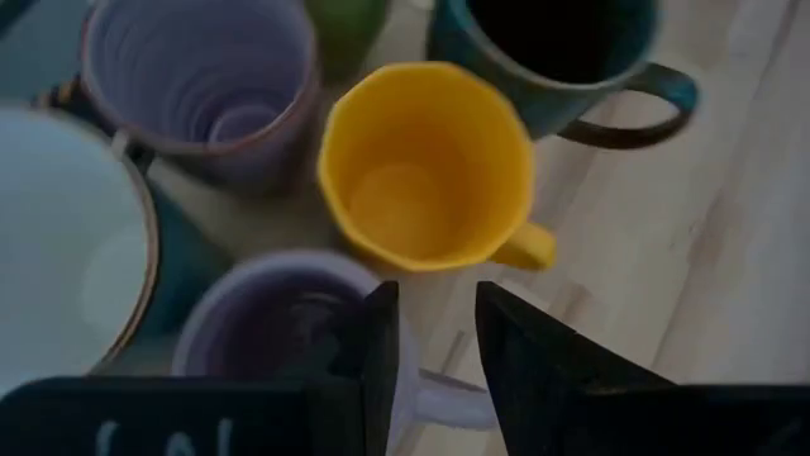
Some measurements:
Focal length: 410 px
Say whether the white mug at <63, 253> is less than 6 inches from the pincer tips. Yes or no?
yes

